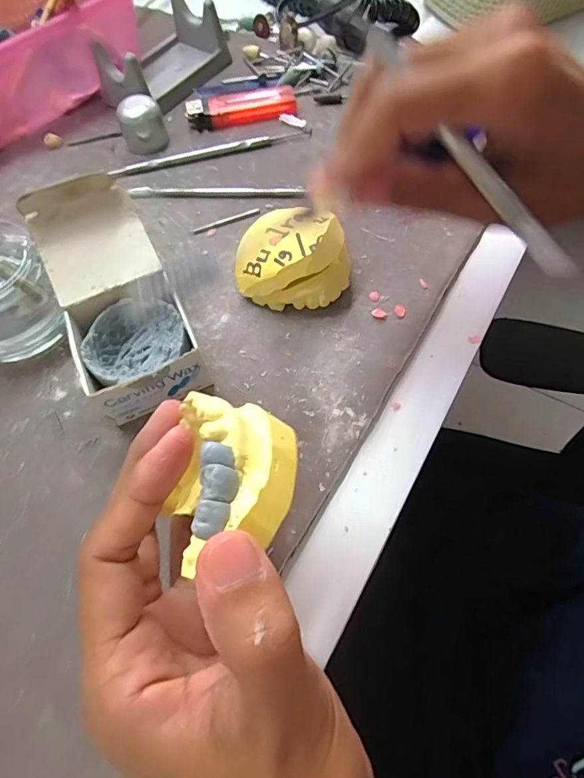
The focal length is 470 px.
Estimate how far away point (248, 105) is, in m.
0.34
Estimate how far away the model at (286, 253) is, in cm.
25.5
